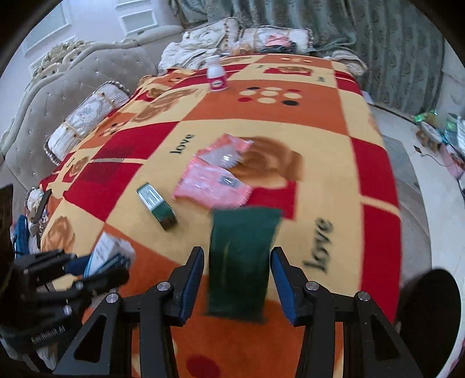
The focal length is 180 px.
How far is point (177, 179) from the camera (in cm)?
24.6
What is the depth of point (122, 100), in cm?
83.4
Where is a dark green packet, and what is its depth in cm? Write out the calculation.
Location: (241, 259)
Edges: (208, 261), (269, 265)
Size in pixels = √((269 - 208)² + (265 - 261)²) = 61 px
True size ≈ 3.7 cm
Depth = focal length × true size / size in pixels = 180 × 3.7 / 61 = 10.9 cm
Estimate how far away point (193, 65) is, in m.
1.13
